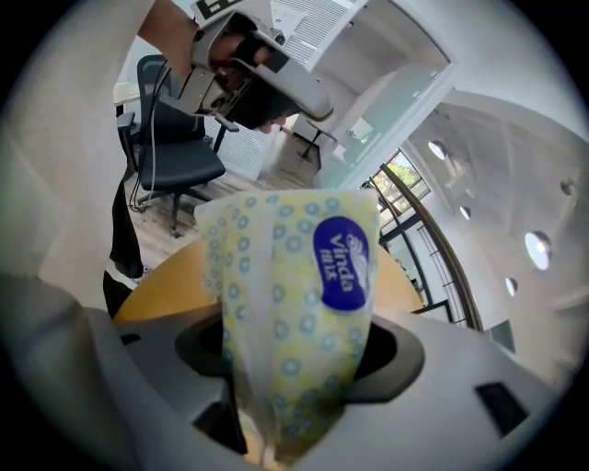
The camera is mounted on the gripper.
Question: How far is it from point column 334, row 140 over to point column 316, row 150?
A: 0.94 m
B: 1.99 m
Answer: A: 0.94 m

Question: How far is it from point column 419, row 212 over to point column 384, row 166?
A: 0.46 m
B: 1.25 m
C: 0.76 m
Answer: C: 0.76 m

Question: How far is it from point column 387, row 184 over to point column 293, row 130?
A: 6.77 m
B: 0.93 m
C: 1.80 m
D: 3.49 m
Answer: D: 3.49 m

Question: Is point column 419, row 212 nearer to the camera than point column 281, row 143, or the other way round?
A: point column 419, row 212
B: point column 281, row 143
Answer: A: point column 419, row 212

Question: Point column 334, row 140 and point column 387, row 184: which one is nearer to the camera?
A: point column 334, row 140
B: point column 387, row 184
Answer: A: point column 334, row 140

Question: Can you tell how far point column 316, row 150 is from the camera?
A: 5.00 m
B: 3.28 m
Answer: B: 3.28 m

